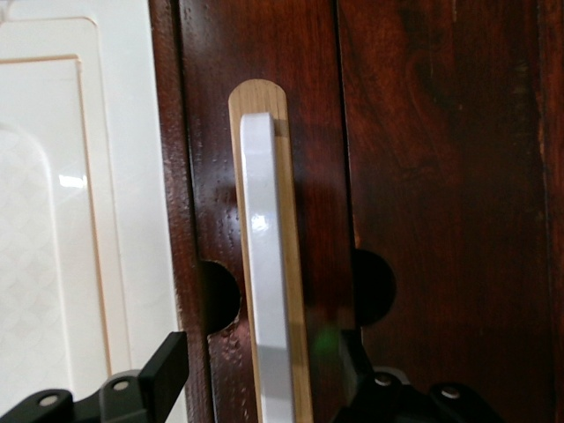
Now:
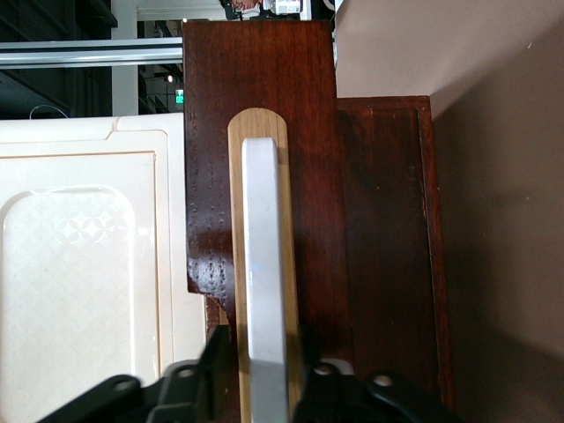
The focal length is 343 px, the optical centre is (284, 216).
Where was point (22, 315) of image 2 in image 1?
out of view
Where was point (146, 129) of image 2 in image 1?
[60, 16]
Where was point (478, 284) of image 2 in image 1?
out of view
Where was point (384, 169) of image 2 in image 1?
[473, 73]
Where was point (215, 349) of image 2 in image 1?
on the gripper
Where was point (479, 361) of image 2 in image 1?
out of view
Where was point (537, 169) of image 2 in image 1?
out of view
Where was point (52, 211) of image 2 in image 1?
out of view
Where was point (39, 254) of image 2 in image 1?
out of view
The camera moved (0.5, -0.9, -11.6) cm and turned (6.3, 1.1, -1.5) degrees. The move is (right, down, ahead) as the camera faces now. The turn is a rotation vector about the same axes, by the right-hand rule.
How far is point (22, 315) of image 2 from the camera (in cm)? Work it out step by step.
In image 1: out of view, so can't triangulate
Depth ≈ 29.2 cm
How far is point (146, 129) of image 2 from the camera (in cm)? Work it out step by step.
In image 1: (60, 16)
Lens distortion: small
With the camera's turn undone = (60, 16) rotated by (-6.3, -1.1, 1.5) degrees = (68, 56)
Disparity in x = 68 - 146 = -78 px
Pixels from centre = 68 - 284 = -216 px
Depth = (focal length · move right - pixels from centre · move ahead) / disparity = (343 · 0.5 - (-216) · (-11.6)) / (-78) = (171.5 - 2505.6) / (-78) = -2334.1 / (-78) = 29.9 cm
